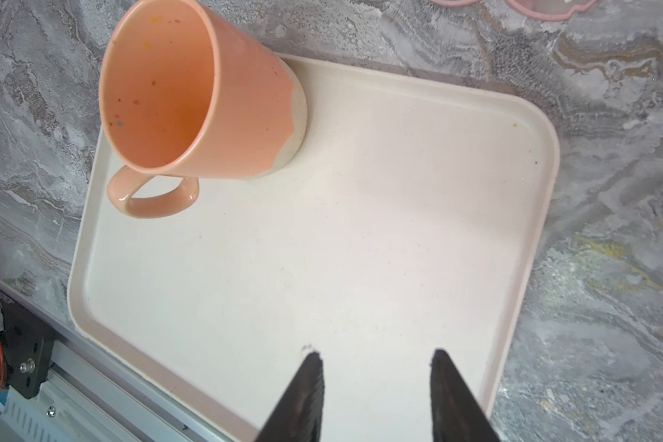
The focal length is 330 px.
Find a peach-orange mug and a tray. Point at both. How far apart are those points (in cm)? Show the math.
Peach-orange mug: pixel (176, 115), depth: about 22.4 cm
Tray: pixel (363, 256), depth: about 22.8 cm
Difference across the image: about 15.8 cm
Depth difference = 22.8 - 22.4 = 0.4 cm
Total distance = sqrt(difference across the image^2 + depth difference^2) = sqrt(15.8^2 + 0.4^2) = 15.8 cm
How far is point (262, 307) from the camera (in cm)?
25.4
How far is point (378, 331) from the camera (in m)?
0.222
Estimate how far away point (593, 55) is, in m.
0.189
